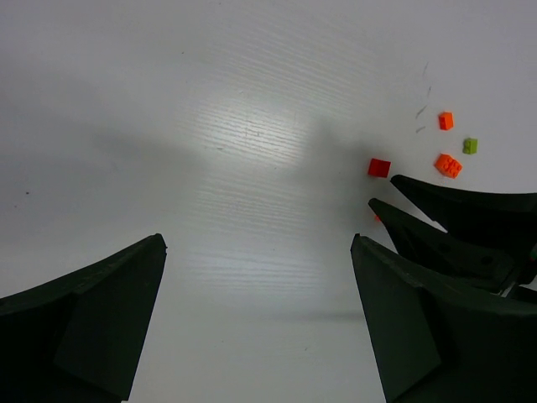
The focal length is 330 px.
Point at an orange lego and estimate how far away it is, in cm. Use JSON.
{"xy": [448, 165], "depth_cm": 34.8}
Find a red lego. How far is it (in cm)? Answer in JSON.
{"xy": [379, 168], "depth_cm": 31.3}
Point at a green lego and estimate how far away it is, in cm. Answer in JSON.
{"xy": [471, 143], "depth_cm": 35.7}
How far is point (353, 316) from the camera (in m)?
0.37
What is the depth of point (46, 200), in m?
0.22
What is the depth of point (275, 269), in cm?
30.9
